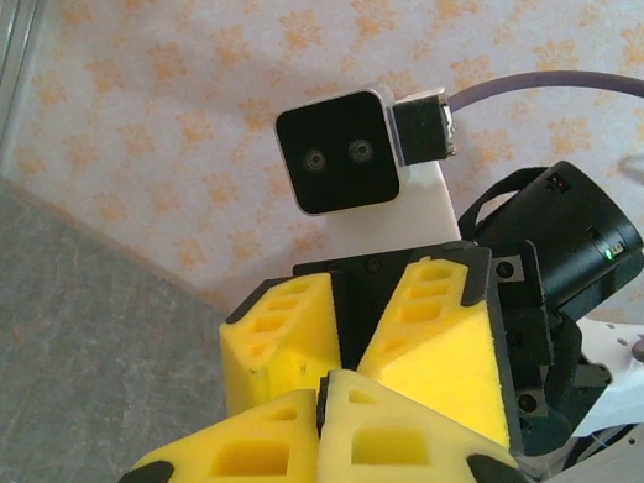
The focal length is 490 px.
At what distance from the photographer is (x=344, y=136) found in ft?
0.592

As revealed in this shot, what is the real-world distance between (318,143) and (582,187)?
0.131 m

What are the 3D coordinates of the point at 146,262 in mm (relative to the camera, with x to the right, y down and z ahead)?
(-281, 33, 776)

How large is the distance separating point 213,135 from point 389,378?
24.55 inches

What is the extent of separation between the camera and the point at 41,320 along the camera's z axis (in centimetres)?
56.5

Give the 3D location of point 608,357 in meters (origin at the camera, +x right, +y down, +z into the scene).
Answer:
(0.173, 0.070, 0.297)

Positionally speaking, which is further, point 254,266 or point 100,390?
point 254,266

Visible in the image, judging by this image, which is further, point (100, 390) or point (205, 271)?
point (205, 271)

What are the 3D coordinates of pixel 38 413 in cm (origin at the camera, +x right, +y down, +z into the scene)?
(-28.2, 17.1, 48.2)

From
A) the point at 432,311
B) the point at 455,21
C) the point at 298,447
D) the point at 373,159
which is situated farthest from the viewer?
the point at 455,21

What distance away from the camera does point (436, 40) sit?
0.582 meters

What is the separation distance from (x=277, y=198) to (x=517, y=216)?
0.489 metres

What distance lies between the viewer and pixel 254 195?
70.1cm

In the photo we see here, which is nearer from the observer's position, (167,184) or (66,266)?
(66,266)

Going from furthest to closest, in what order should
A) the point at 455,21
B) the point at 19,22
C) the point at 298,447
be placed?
the point at 19,22, the point at 455,21, the point at 298,447

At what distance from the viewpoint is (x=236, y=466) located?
0.073 metres

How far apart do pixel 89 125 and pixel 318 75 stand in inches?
13.74

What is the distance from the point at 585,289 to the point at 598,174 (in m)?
0.456

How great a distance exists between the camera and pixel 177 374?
60.8 cm

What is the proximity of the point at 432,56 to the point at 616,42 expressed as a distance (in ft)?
0.683

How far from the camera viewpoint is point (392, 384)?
103 mm

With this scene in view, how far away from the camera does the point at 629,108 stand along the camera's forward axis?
1.911 feet

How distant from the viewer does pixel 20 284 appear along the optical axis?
0.589 m
